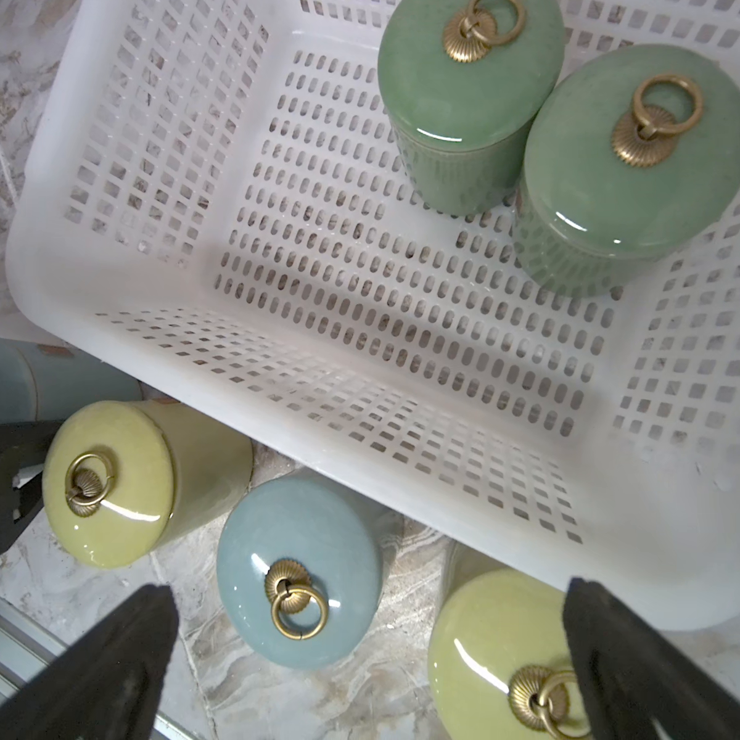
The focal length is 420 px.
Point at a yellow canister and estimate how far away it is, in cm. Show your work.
Position in the image: (148, 468)
Edge pixels: (106, 400), (178, 535)
Apparent size = √((178 - 106)² + (535 - 400)²) = 153 px
Physical size ≈ 7.4 cm
Distance from the camera = focal length × physical size / apparent size = 420 × 7.4 / 153 = 20.3 cm
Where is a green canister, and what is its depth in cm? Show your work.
Position in the image: (469, 60)
Edge pixels: (386, 107), (539, 107)
Apparent size = 539 - 386 = 153 px
Physical size ≈ 6.4 cm
Distance from the camera = focal length × physical size / apparent size = 420 × 6.4 / 153 = 17.6 cm
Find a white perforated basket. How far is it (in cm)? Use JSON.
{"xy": [617, 438], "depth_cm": 21.7}
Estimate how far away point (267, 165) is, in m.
0.29
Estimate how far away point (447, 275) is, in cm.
26.2
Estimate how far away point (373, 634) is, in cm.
26.3
